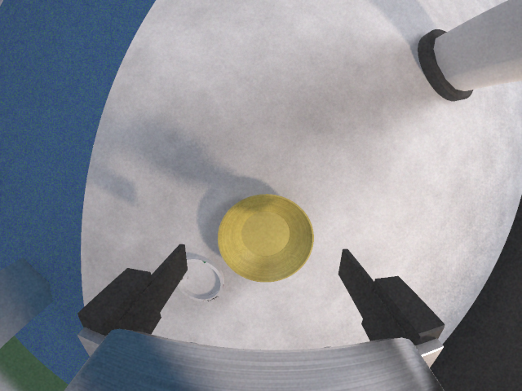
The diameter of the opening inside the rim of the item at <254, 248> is 8.1cm.
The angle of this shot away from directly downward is 11 deg.
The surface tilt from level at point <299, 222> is 44 deg.
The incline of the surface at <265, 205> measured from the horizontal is 42 deg.
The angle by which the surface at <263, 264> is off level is 42 deg.
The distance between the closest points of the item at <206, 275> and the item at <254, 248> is 2.5cm.
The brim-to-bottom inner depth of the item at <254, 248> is 1.8cm.
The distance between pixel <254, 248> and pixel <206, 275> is 6.3cm.
